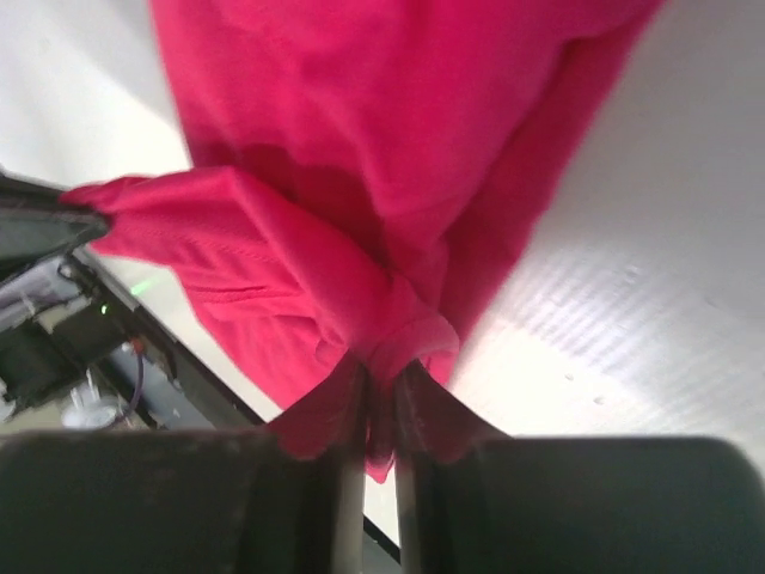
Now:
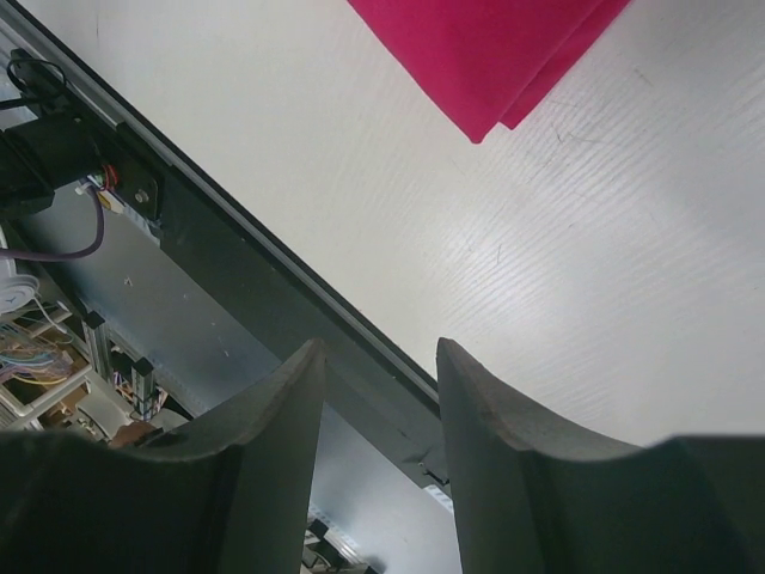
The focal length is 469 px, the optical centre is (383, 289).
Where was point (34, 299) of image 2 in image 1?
[120, 413]
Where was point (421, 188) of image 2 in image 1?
hidden
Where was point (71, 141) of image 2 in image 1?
[99, 327]
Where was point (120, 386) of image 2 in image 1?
hidden
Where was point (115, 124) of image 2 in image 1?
[132, 309]
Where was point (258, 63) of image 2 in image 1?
hidden
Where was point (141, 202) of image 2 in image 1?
[160, 366]
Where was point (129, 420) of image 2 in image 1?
hidden
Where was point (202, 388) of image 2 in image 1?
hidden
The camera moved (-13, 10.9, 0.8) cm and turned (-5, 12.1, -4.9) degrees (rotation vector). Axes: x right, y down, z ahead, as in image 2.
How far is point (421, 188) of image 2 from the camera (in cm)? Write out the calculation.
Match in image 1: hidden, so can't triangulate
Estimated depth: about 29.8 cm
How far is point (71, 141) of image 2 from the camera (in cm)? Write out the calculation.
Match in image 1: (99, 327)
Lens distortion: small
With the camera's turn undone = (99, 327) rotated by (5, -12.1, 4.9) degrees = (-59, 256)
Shift in x = -59 - 71 = -130 px
Pixels from centre = -59 - 383 = -442 px
Depth = (focal length * move right - pixels from centre * move ahead) / shift = (469 * (-13) - (-442) * 0.8) / (-130) = (-6097 - (-353.6)) / (-130) = -5743.4 / (-130) = 44.2 cm
